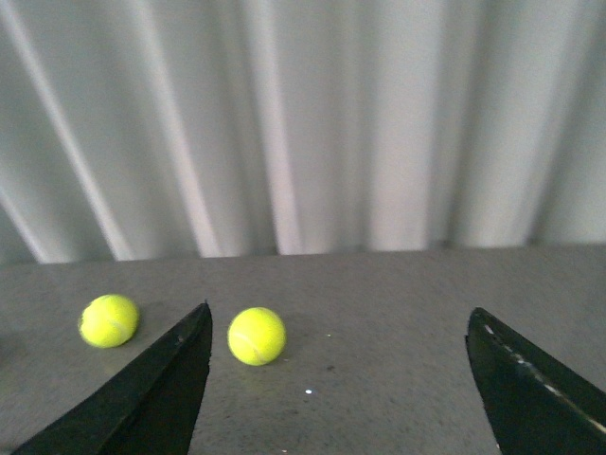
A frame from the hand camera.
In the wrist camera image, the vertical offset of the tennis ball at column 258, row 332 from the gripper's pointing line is 0.26 m down.
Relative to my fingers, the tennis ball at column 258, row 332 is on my left.
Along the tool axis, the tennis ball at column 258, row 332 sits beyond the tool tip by 0.25 m.
